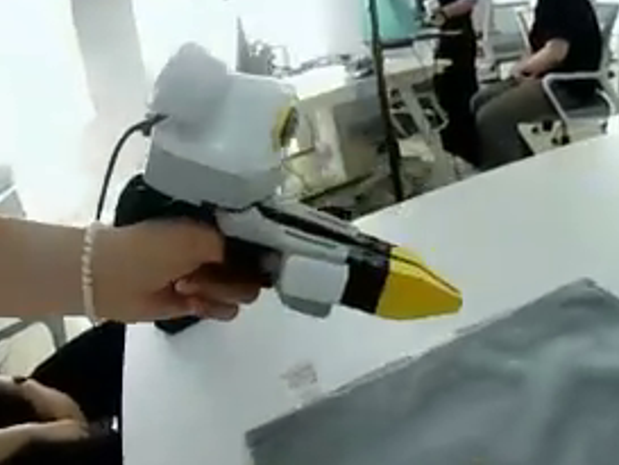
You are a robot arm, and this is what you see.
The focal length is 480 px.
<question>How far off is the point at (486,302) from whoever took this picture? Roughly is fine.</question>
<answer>Around 434 mm</answer>
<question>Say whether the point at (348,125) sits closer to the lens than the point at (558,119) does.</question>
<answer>No</answer>
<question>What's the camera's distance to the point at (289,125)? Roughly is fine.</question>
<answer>Around 248 mm</answer>
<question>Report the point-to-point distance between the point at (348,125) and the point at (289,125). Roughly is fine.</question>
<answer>Around 2746 mm</answer>
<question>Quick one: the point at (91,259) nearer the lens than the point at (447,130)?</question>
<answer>Yes</answer>
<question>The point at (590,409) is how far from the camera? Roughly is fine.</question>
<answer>Around 276 mm</answer>
